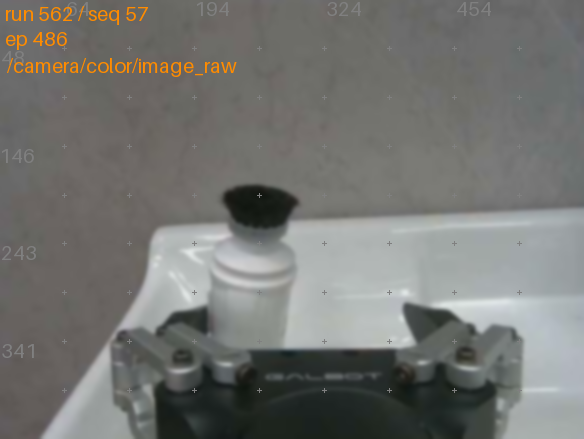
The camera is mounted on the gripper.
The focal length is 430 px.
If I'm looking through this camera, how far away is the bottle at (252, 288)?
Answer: 17.5 cm
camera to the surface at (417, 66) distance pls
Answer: 30.7 cm
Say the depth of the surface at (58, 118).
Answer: 33.1 cm
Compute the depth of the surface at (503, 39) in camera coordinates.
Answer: 29.8 cm
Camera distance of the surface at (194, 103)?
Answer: 32.3 cm
